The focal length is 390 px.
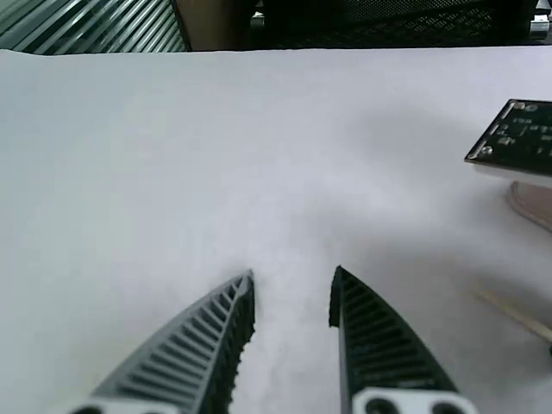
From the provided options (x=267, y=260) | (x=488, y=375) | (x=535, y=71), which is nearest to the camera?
(x=488, y=375)

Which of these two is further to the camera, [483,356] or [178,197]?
[178,197]

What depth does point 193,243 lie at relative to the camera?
25.4cm

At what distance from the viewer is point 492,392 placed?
0.183 m

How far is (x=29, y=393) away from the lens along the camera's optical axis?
207 millimetres

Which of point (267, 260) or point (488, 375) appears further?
point (267, 260)

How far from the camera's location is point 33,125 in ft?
1.160

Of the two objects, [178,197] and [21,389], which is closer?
[21,389]

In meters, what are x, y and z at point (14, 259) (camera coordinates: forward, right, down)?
(0.262, -0.168, 0.038)

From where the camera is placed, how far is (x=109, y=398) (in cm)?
7.8

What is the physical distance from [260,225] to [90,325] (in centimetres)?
11.6

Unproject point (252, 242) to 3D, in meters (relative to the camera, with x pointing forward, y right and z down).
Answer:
(0.250, -0.010, 0.026)

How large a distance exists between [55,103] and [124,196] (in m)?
0.158

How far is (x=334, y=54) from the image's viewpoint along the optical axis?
1.242ft

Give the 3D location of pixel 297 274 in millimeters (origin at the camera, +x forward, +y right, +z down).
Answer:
(232, 17, 43)

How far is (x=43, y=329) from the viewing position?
0.750ft

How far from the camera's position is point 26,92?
1.278ft

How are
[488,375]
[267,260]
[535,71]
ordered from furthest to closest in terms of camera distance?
1. [535,71]
2. [267,260]
3. [488,375]

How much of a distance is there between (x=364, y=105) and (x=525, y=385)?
0.221 metres

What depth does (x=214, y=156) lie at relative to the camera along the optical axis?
0.304 m

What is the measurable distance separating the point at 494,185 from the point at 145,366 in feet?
0.809

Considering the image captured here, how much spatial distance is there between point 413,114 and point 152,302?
234mm

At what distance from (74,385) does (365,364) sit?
0.179m
